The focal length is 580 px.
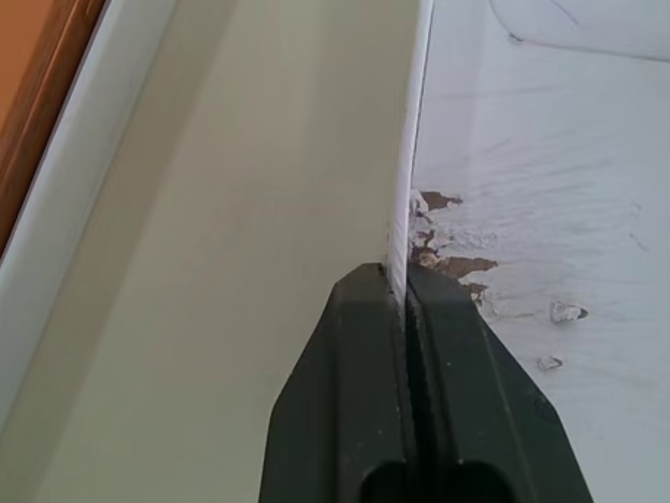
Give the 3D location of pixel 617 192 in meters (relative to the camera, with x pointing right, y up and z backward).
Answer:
(0.054, 0.011, -0.109)

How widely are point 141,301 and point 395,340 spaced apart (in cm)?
5.9

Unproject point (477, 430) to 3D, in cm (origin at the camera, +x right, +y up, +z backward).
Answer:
(1.5, -1.9, -6.2)

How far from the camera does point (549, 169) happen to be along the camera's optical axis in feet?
0.360

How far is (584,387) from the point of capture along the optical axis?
0.348 feet

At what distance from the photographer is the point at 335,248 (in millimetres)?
110

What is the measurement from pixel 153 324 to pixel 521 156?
77 mm

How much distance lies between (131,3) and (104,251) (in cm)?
4.6

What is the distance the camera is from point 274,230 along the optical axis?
4.40 inches

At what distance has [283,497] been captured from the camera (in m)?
0.058

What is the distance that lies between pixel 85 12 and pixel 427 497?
0.299ft

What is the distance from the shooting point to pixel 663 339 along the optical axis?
0.106 metres

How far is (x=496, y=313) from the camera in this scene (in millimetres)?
107

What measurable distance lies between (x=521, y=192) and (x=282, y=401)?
65 mm

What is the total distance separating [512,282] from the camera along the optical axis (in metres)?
0.108

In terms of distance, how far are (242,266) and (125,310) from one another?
2.4cm

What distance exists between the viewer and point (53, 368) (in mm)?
105

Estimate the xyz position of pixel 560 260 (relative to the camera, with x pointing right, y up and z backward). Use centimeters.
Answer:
(4.2, -0.2, -10.8)
